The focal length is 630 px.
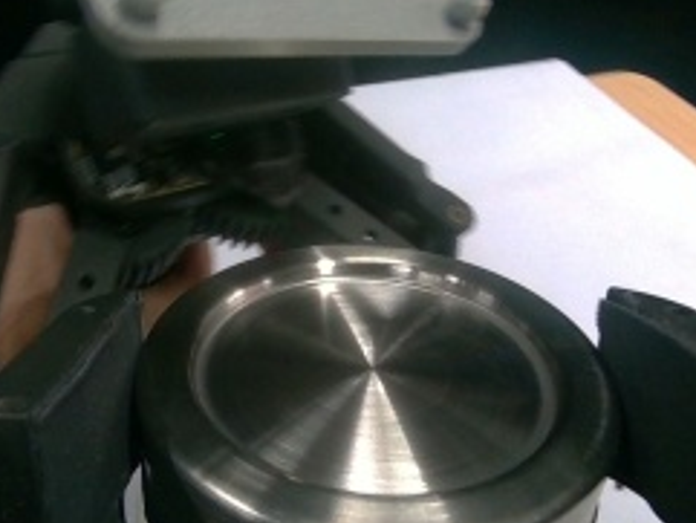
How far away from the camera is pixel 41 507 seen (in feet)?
0.197

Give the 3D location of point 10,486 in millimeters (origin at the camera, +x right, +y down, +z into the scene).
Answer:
(-33, 22, 59)

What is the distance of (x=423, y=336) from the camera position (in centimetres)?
9.3

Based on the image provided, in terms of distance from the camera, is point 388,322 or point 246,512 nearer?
point 246,512

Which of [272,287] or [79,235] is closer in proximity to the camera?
[272,287]

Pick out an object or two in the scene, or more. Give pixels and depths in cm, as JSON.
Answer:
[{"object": "lid", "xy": [368, 379], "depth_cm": 8.5}]

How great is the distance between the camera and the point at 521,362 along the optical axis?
90 millimetres

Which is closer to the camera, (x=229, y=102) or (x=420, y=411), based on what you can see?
(x=420, y=411)

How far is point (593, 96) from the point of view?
54.8 cm

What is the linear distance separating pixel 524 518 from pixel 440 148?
42.0cm

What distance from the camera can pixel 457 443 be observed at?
3.05 inches

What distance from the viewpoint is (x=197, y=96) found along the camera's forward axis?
101 millimetres

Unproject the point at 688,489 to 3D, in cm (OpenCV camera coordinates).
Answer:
(4.2, 2.8, 7.8)

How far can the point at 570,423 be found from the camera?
81mm

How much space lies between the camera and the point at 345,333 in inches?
3.62

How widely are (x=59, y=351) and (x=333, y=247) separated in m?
0.049

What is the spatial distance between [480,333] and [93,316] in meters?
0.055
